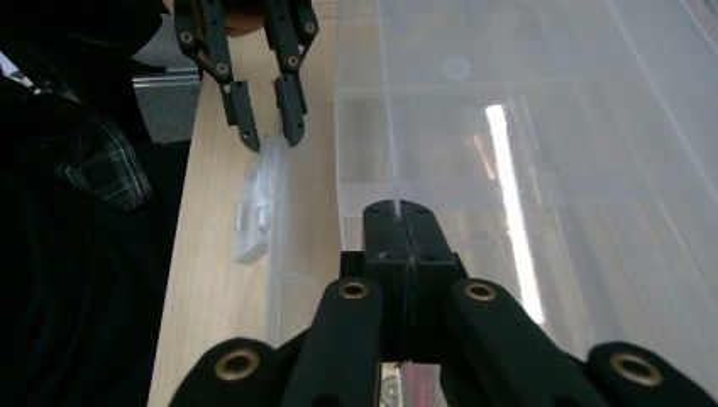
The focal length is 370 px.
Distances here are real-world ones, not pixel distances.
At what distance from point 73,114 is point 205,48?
0.325 meters

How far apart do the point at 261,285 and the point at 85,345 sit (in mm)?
176

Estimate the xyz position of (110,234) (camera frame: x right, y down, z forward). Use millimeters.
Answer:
(-244, 31, 360)

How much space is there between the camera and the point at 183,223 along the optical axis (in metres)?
0.308

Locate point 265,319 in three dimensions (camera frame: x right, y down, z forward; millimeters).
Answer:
(-67, 83, 262)

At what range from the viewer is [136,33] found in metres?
0.380

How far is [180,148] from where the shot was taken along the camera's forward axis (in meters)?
0.415

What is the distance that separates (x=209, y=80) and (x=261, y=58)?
0.203ft

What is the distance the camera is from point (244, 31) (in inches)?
10.45

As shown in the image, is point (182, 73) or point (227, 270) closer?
point (227, 270)

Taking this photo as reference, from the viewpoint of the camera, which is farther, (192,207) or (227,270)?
(192,207)

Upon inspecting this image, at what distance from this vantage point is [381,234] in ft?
0.294

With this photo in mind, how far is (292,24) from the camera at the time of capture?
0.212 metres

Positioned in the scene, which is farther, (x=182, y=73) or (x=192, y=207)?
(x=182, y=73)

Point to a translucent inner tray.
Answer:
(525, 170)

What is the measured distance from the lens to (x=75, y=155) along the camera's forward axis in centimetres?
38.7

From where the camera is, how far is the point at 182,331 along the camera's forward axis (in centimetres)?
26.6
